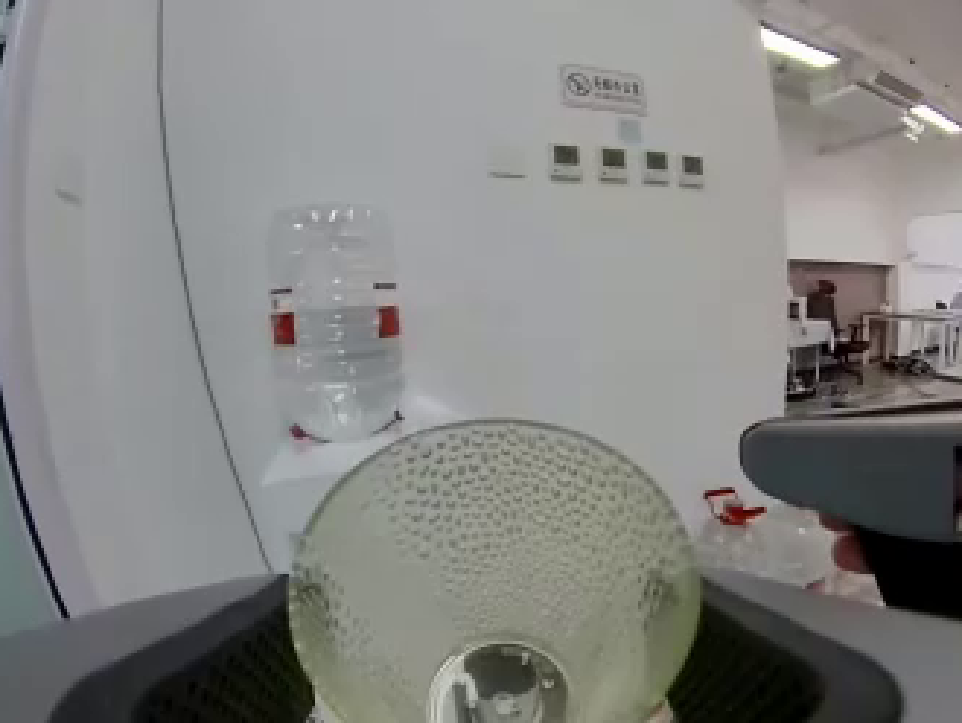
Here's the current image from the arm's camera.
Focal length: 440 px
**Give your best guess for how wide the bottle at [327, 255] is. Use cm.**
Approx. 23.3 centimetres

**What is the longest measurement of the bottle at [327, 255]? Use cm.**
Approx. 44.2 centimetres

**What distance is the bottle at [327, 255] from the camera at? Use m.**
Approx. 0.760 metres

